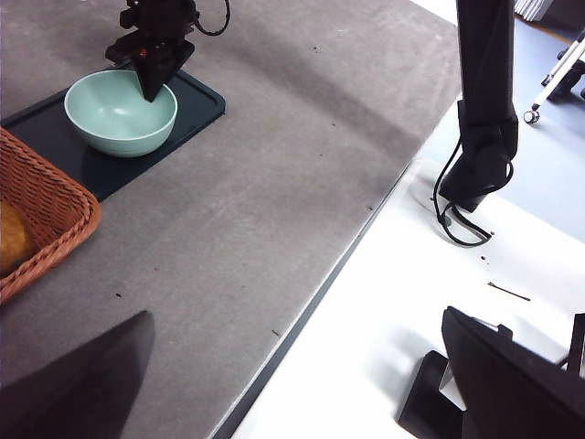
Figure out whether the yellow-orange fruit at (14,240) lies left or right of the hand.
1: right 2: left
2: left
remaining TCP advance to the yellow-orange fruit at (14,240)?
1: 23 cm 2: 14 cm
1: 23 cm
